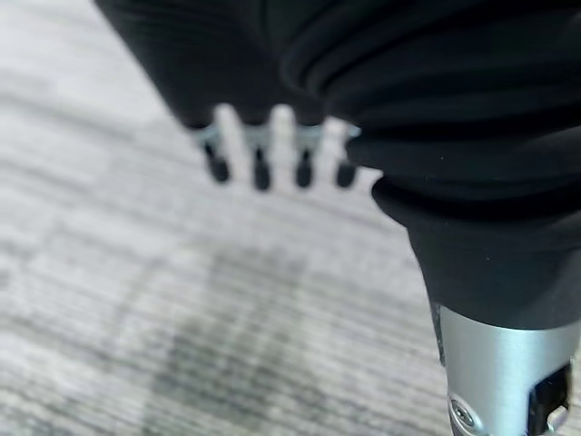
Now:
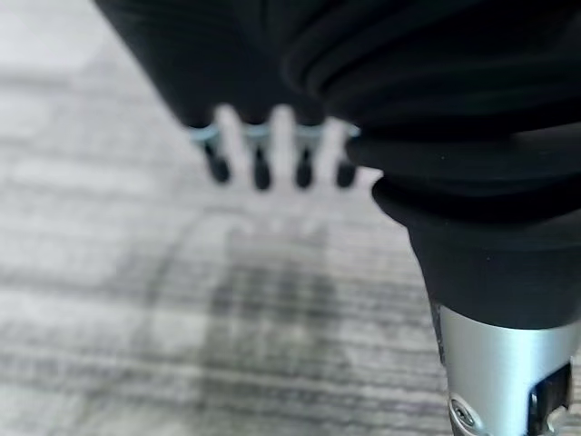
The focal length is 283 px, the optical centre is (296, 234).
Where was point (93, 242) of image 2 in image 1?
[128, 308]
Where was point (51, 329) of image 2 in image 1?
[72, 397]
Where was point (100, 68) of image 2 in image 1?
[165, 127]
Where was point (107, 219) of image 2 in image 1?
[146, 286]
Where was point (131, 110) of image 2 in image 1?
[187, 175]
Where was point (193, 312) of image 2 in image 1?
[211, 407]
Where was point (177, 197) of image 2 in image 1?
[215, 275]
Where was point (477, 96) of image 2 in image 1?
on the gripper
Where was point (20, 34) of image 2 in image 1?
[96, 76]
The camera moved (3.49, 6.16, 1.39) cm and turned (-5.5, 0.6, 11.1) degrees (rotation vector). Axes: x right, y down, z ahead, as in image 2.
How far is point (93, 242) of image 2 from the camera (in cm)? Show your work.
Same point in image 1: (128, 308)
Lens distortion: small
Corrected for the turn = (128, 308) rotated by (5.5, -0.6, -11.1) degrees = (143, 310)
Parallax in y = 310 − 242 = 68 px
Pixels from centre = 310 − 234 = 76 px
Depth = (focal length × move down − pixels from centre × move ahead) ÷ parallax = (283 × 6.16 − 76 × 1.39) ÷ 68 = (1743.28 − 105.64) ÷ 68 = 1637.64 ÷ 68 = 24.1 cm
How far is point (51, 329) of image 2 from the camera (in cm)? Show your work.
Same point in image 1: (72, 397)
Lens distortion: small
Corrected for the turn = (72, 397) rotated by (5.5, -0.6, -11.1) degrees = (111, 401)
Parallax in y = 401 − 329 = 72 px
Pixels from centre = 401 − 234 = 167 px
Depth = (focal length × move down − pixels from centre × move ahead) ÷ parallax = (283 × 6.16 − 167 × 1.39) ÷ 72 = (1743.28 − 232.13) ÷ 72 = 1511.15 ÷ 72 = 21.0 cm
